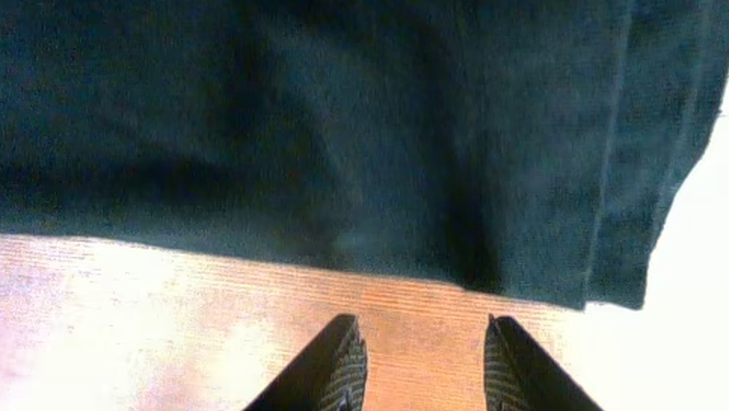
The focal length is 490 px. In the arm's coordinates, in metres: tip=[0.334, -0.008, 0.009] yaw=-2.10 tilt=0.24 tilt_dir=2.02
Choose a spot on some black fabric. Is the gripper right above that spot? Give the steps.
Black fabric: pixel (369, 82)
Going straight down, the gripper lands at: (431, 281)
Error right in the image ~ -0.011 m
Error up in the image ~ 0.048 m
Image right, in the arm's axes = (cos(yaw), sin(yaw)) = (cos(-2.10), sin(-2.10)) = (-0.505, -0.863)
Image up, in the arm's axes = (-sin(yaw), cos(yaw)) = (0.863, -0.505)
Move = error right * image right + error up * image up = -0.011 * (-0.505, -0.863) + 0.048 * (0.863, -0.505) = (0.047, -0.015) m
Goal = tip + move = (0.334, -0.008) + (0.047, -0.015) = (0.381, -0.023) m
Length of the move = sqrt(0.047**2 + (-0.015)**2) = 0.049 m
Lined up (within 0.02 m)? 0.049 >= 0.02, so no
